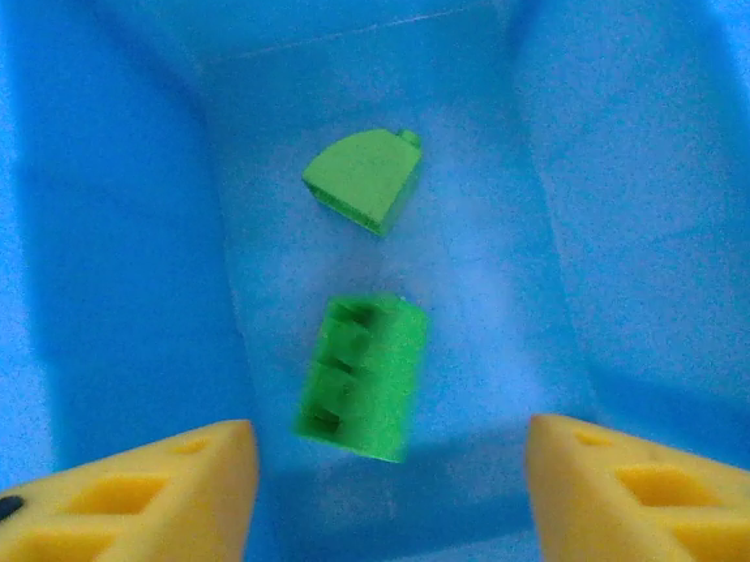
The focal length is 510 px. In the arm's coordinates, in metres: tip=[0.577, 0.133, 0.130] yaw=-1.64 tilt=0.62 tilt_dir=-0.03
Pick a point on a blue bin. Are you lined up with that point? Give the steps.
Blue bin: at (595, 241)
Spot straight below the gripper: (395, 418)
Offset right in the image ~ 0.064 m
Offset up in the image ~ 0.049 m
Image right, in the arm's axes = (cos(yaw), sin(yaw)) = (cos(-1.64), sin(-1.64)) = (-0.069, -0.998)
Image up, in the arm's axes = (-sin(yaw), cos(yaw)) = (0.998, -0.069)
Move = offset right * image right + offset up * image up = 0.064 * (-0.069, -0.998) + 0.049 * (0.998, -0.069) = (0.044, -0.067) m
Goal = tip + move = (0.577, 0.133) + (0.044, -0.067) = (0.621, 0.066) m
Distance to move = sqrt(0.044**2 + (-0.067)**2) = 0.080 m
Lined up (within 0.02 m)? 0.080 >= 0.02, so no
